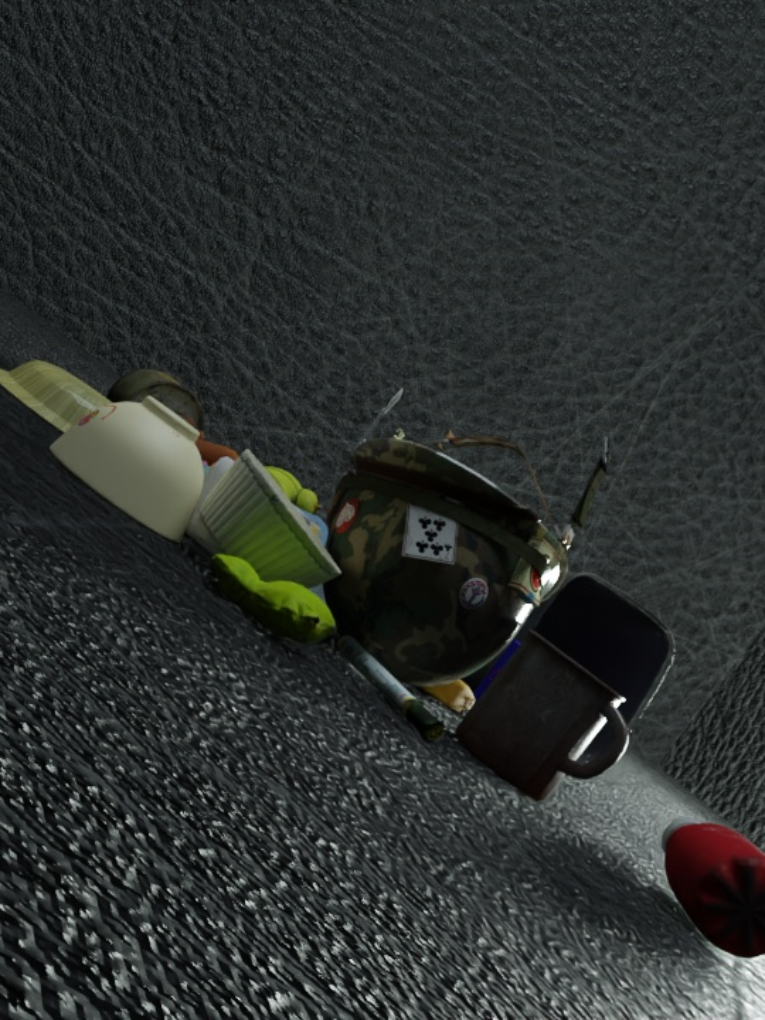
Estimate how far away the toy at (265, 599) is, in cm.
86.6
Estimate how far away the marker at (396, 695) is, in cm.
95.0
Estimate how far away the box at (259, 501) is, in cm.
120.1
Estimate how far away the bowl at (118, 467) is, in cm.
95.3
